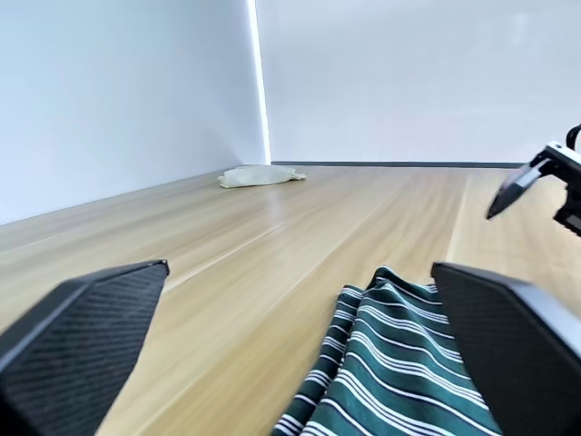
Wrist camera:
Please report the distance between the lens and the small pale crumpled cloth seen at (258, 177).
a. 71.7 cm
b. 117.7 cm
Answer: a
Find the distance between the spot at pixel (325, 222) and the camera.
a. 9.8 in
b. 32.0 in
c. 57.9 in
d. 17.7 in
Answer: d
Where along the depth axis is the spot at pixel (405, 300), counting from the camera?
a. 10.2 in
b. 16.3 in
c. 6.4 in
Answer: a
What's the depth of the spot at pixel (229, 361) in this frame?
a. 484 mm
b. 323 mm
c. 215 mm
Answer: c
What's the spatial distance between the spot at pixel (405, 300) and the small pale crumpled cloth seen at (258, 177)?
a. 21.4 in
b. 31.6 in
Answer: a
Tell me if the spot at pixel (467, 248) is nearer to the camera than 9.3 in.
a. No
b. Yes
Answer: a
